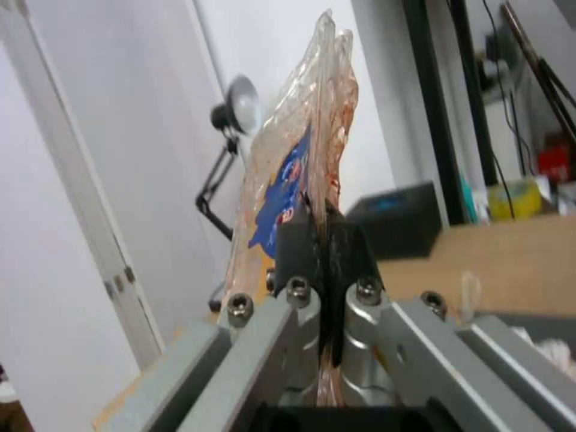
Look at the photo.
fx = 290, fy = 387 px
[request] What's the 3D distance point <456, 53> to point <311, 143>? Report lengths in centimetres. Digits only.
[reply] 124.6
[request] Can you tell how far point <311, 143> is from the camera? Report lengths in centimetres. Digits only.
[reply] 14.7
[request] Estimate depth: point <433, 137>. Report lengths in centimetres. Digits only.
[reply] 78.9
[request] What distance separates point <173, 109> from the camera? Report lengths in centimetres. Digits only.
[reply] 122.2
